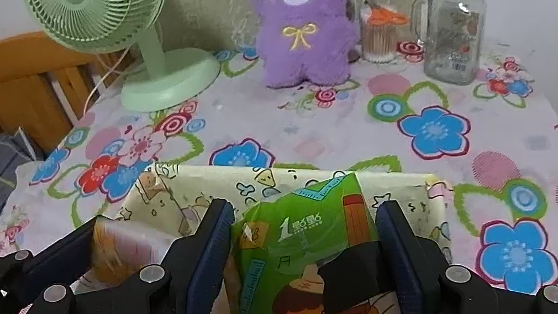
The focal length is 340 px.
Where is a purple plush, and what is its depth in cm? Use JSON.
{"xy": [301, 14], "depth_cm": 42.2}
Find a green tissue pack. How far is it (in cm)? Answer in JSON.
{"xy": [312, 291], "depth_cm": 8.9}
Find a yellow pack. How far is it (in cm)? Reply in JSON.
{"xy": [125, 246], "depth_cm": 11.1}
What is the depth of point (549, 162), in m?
0.292
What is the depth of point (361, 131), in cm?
37.4
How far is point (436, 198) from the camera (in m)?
0.173
